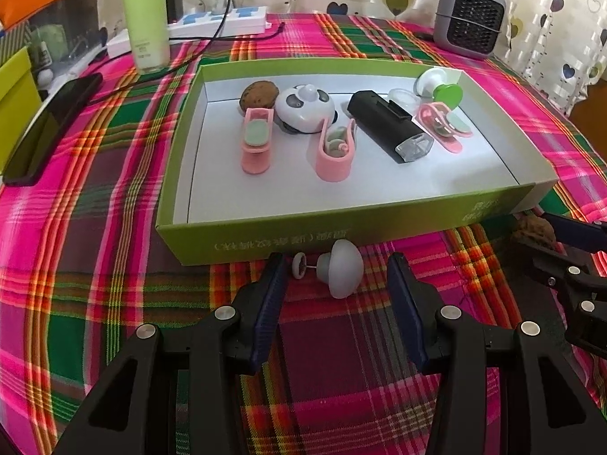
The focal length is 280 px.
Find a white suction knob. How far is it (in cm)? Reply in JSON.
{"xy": [340, 267], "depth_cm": 10.7}
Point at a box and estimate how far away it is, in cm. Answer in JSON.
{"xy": [218, 213], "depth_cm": 13.9}
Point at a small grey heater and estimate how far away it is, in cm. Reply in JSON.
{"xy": [469, 11], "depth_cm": 32.4}
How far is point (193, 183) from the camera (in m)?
0.15
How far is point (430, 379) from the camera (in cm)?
9.8
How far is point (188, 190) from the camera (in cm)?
14.0
